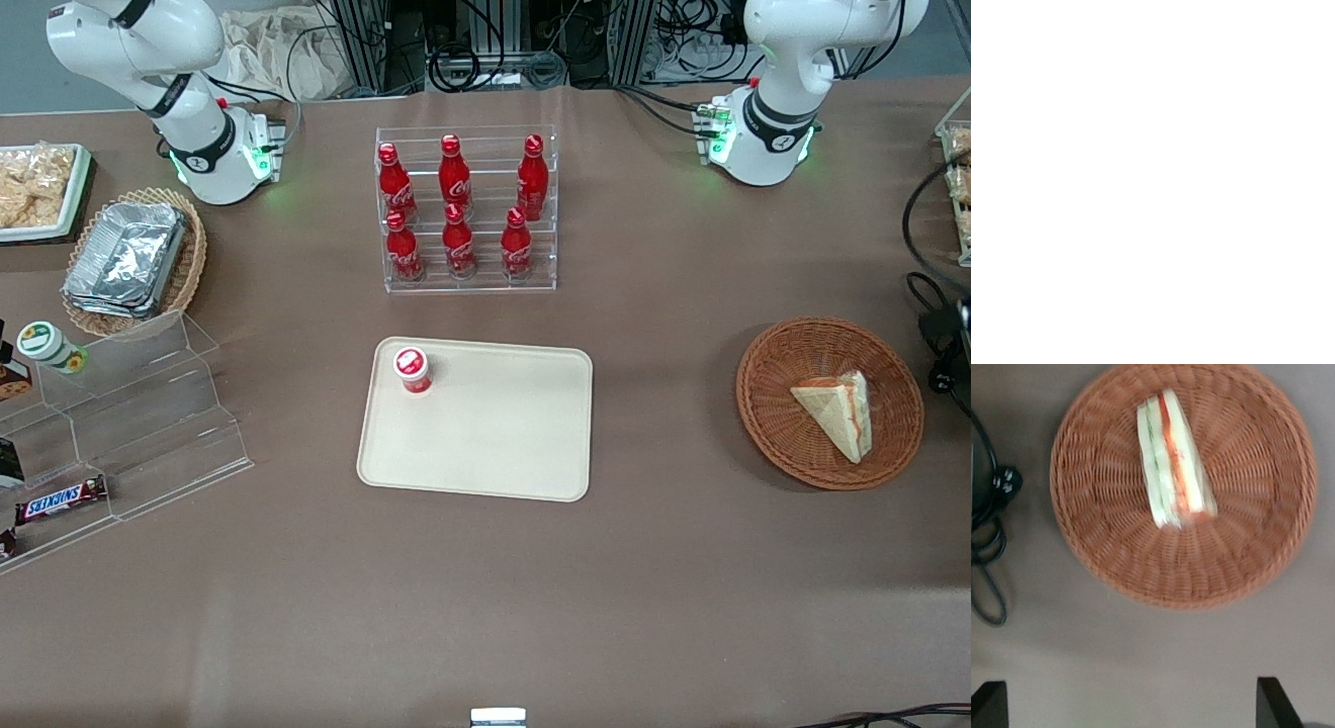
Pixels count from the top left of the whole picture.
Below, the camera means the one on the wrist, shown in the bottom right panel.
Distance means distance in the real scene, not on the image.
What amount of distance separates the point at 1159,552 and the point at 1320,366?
28.2cm

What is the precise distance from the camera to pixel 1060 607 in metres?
0.59

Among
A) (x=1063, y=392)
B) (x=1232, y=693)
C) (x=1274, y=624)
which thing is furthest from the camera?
(x=1232, y=693)

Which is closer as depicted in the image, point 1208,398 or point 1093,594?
point 1208,398

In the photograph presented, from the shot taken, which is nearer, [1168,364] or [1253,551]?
[1168,364]

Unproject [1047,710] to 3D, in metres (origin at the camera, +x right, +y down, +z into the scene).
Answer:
(-0.154, 0.241, 0.660)

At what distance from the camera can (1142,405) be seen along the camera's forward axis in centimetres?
46.6

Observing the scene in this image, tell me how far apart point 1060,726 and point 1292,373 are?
0.58 metres

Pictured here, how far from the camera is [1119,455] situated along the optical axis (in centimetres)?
49.8

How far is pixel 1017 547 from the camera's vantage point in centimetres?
56.9

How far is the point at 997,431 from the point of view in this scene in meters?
0.51

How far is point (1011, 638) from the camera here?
0.62 m

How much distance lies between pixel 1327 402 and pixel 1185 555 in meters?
0.24

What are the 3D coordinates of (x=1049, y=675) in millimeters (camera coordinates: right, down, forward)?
(-146, 183, 637)

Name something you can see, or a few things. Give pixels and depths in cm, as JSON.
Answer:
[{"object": "sandwich", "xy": [1174, 463], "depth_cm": 41.1}, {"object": "basket", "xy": [1268, 473], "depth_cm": 48.7}]

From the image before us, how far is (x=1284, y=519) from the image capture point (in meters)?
0.48

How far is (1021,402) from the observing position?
0.50 m

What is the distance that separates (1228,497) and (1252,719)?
33.7 centimetres
